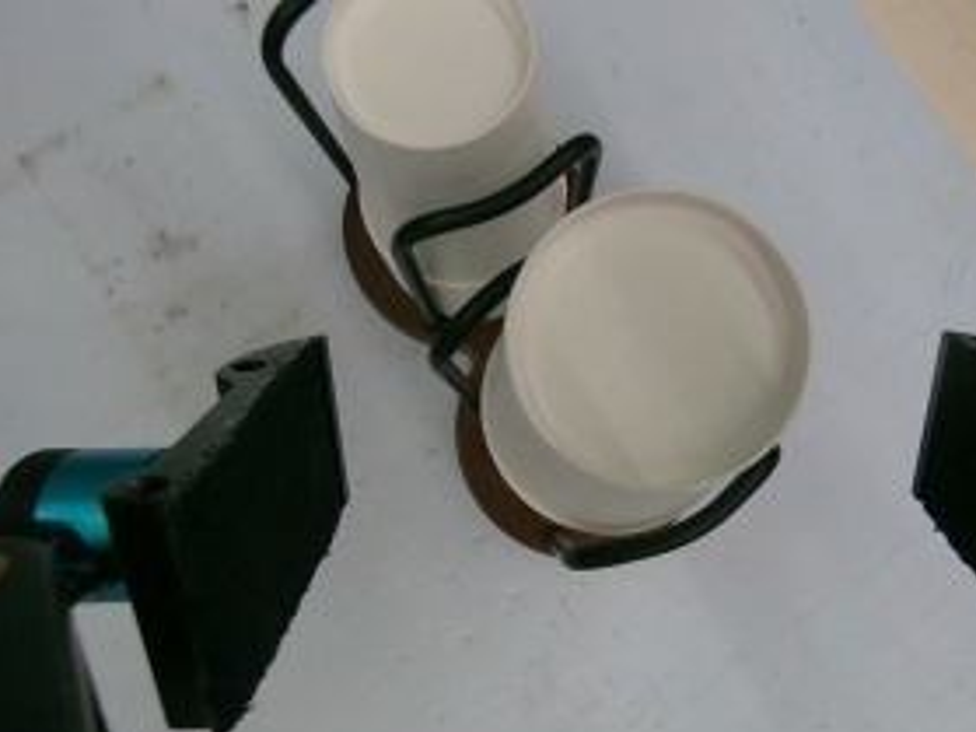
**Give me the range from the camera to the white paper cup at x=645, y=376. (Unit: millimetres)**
The depth is 159 mm.

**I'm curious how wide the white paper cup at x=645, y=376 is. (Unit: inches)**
Around 2.5 in across.

